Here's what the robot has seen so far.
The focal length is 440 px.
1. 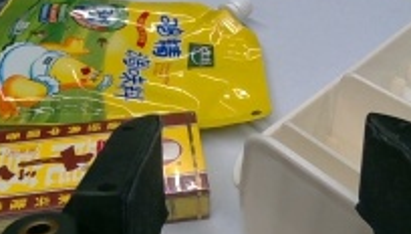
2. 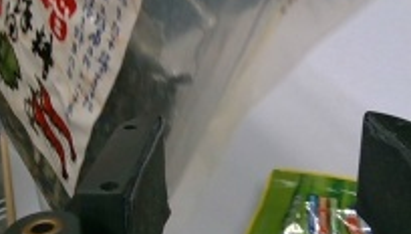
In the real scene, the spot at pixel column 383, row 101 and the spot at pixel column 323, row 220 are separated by 14.9 cm, point to point.
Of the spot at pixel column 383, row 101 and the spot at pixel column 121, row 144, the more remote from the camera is the spot at pixel column 383, row 101.
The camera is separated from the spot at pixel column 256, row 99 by 40.3 cm.
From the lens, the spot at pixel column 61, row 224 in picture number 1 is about 6.9 cm away.
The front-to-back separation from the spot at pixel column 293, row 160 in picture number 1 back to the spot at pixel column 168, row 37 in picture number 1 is 20.3 cm.
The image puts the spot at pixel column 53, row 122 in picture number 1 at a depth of 27.0 cm.
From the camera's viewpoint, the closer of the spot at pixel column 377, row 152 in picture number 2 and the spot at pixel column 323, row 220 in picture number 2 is the spot at pixel column 377, row 152 in picture number 2.
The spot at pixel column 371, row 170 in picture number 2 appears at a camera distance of 10.0 cm.
